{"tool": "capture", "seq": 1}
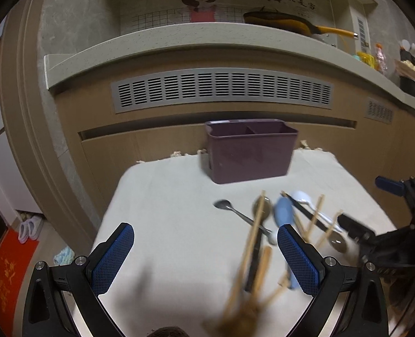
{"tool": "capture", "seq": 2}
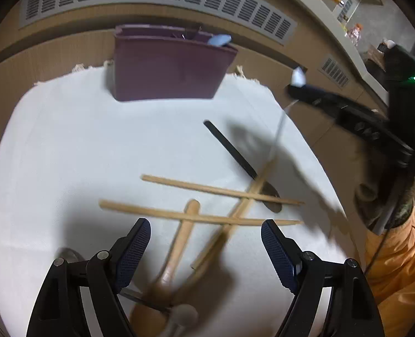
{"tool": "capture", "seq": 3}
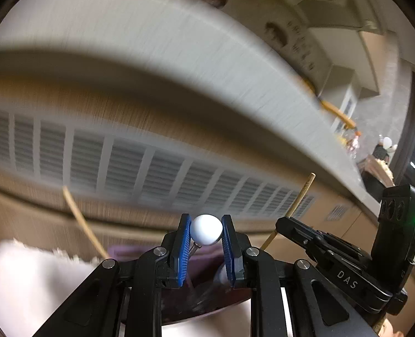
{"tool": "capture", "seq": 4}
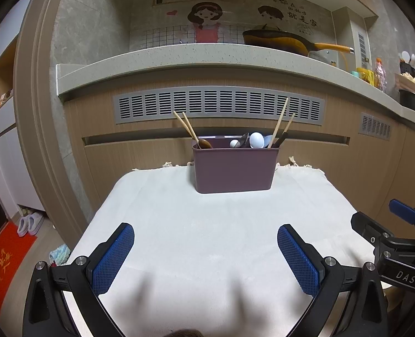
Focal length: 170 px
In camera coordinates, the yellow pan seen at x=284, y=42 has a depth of 46 cm.
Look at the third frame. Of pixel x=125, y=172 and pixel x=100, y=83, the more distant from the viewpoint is pixel x=125, y=172.
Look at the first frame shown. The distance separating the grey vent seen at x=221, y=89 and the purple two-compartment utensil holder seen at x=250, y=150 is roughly 16 cm.
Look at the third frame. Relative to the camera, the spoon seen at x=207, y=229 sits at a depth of 11 cm.
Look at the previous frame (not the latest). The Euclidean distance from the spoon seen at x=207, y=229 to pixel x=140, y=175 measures 8 cm.
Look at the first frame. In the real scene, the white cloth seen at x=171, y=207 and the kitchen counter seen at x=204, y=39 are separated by 34 cm, point to point.
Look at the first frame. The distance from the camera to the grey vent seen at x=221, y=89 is 36 cm.
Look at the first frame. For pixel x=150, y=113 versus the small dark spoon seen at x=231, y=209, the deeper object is pixel x=150, y=113.
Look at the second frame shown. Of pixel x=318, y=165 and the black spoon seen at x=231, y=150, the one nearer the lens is the black spoon seen at x=231, y=150.
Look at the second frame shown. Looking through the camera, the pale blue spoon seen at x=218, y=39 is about 23 cm away.
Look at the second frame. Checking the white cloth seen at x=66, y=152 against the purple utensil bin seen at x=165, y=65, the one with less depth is the white cloth.
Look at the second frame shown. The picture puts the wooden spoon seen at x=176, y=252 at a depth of 14 cm.
